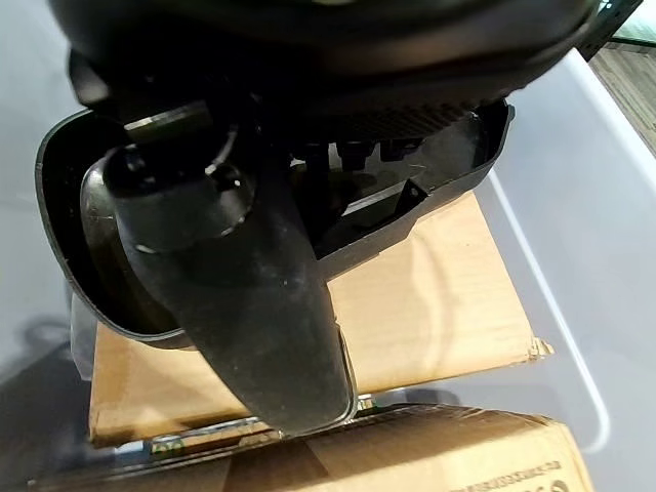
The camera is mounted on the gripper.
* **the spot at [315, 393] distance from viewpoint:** 83mm
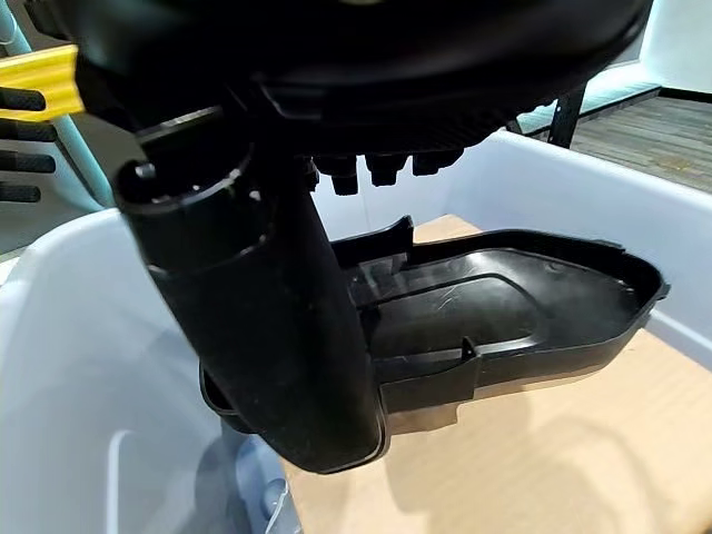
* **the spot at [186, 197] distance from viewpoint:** 49mm
